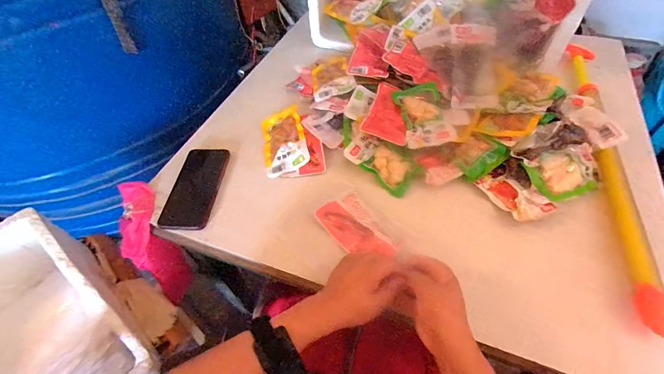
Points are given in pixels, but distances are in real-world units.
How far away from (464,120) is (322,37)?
1.320 ft

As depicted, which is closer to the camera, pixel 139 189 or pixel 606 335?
pixel 606 335

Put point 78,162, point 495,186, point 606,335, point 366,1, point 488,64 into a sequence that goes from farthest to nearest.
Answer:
point 78,162 > point 366,1 > point 488,64 > point 495,186 > point 606,335

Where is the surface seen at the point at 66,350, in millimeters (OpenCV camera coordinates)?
(-377, 232, 455)

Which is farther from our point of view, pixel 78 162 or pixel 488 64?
pixel 78 162

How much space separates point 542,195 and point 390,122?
0.252 meters

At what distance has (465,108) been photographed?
555 millimetres

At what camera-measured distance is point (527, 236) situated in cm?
45.4

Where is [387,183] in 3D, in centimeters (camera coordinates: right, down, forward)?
(9.0, -0.6, 52.4)

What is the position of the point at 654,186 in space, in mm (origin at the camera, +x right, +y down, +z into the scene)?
(493, 0, 491)

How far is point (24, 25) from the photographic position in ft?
1.931

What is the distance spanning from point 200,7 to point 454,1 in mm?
640

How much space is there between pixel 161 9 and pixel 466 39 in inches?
26.96

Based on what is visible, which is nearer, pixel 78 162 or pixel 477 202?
pixel 477 202

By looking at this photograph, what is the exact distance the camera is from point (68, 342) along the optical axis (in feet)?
1.539

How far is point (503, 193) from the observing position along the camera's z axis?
48.7 cm

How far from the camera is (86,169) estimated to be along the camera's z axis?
83.4cm

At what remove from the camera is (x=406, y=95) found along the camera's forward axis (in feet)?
1.862

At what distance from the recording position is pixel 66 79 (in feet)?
2.354

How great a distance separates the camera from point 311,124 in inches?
23.18

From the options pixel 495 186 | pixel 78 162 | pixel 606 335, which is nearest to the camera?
pixel 606 335

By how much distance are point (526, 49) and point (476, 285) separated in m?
0.455

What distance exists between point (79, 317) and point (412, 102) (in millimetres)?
636
